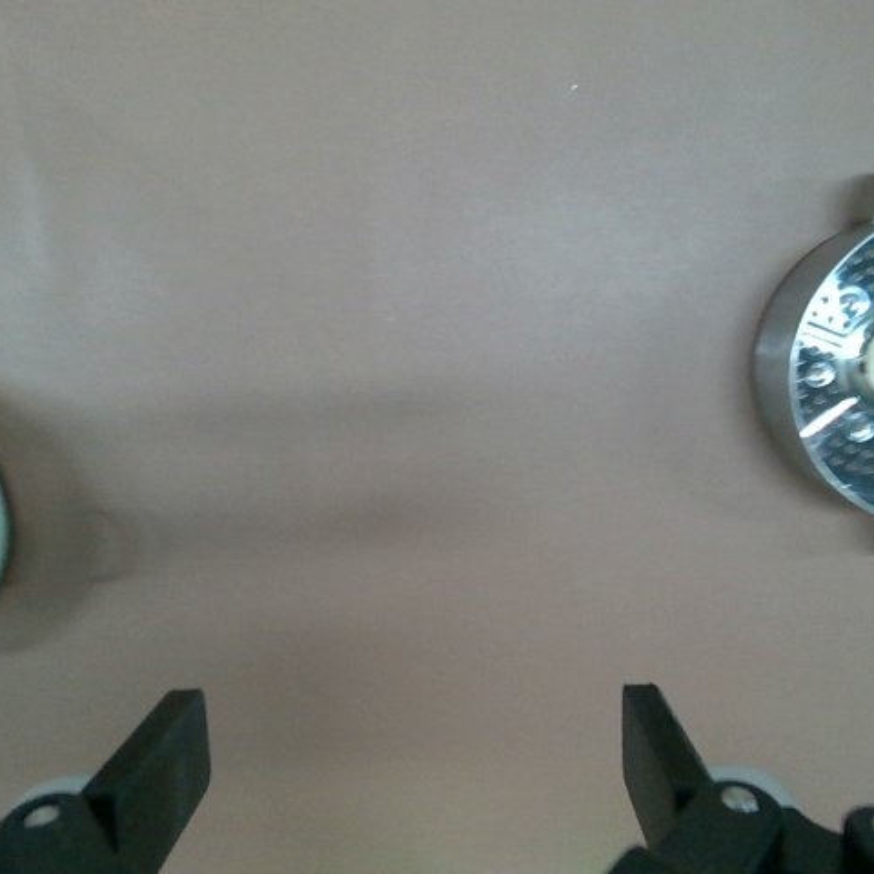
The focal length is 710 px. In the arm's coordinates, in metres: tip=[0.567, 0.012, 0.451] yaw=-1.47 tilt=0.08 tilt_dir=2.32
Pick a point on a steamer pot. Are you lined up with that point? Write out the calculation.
Steamer pot: at (782, 392)
Spot straight below the gripper: (481, 424)
Error right in the image: about 0.227 m
Error up in the image: about 0.031 m
Image right, in the arm's axes = (cos(yaw), sin(yaw)) = (cos(-1.47), sin(-1.47)) = (0.101, -0.995)
Image up, in the arm's axes = (-sin(yaw), cos(yaw)) = (0.995, 0.101)
Move = error right * image right + error up * image up = 0.227 * (0.101, -0.995) + 0.031 * (0.995, 0.101) = (0.054, -0.223) m
Goal = tip + move = (0.567, 0.012) + (0.054, -0.223) = (0.621, -0.211) m
Length of the move = sqrt(0.054^2 + (-0.223)^2) = 0.229 m
Lined up (within 0.02 m)? 0.229 >= 0.02, so no
